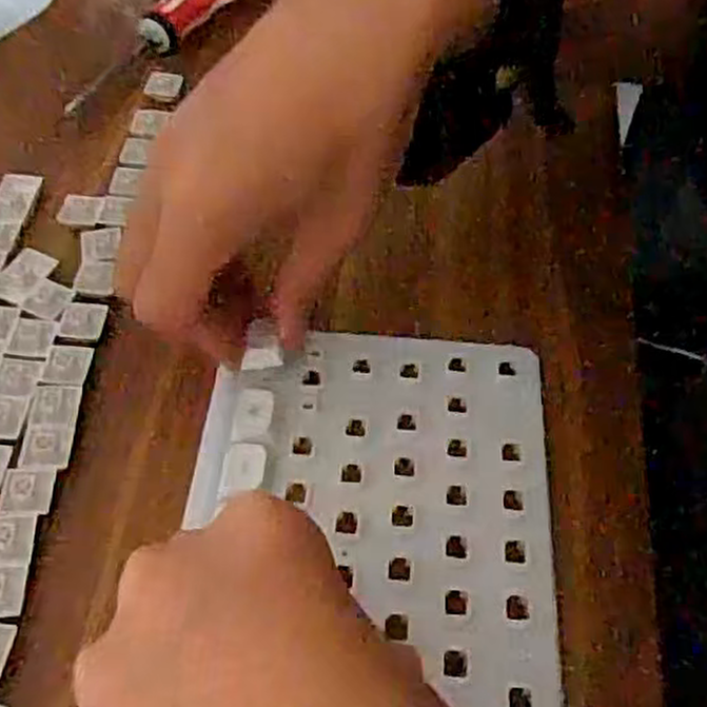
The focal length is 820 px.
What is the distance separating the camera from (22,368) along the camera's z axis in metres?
0.324

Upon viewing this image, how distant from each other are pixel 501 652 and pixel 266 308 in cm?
14.5

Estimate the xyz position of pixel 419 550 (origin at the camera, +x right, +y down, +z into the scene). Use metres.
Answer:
(0.023, 0.067, 0.283)

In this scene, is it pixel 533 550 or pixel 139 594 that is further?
pixel 533 550

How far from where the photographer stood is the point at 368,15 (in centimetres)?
27.9

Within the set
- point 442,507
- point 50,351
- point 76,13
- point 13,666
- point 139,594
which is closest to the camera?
point 139,594

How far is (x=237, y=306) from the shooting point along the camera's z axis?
306mm

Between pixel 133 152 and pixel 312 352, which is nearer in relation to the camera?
pixel 312 352

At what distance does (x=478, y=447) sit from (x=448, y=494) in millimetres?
23

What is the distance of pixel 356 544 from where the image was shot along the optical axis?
0.283m

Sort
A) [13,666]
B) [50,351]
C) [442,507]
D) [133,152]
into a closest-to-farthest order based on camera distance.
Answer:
[13,666], [442,507], [50,351], [133,152]

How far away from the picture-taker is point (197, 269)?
0.298m

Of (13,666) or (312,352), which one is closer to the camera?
(13,666)

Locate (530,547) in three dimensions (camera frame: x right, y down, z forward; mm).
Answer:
(61, 66, 284)

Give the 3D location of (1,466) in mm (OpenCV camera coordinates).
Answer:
(-127, 40, 299)

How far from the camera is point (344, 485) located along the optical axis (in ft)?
0.975

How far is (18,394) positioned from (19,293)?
0.166ft

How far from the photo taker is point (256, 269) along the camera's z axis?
30.7 centimetres

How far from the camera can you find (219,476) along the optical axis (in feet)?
0.961

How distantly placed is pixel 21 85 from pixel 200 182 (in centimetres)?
22.4

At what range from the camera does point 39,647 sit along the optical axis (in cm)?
26.7
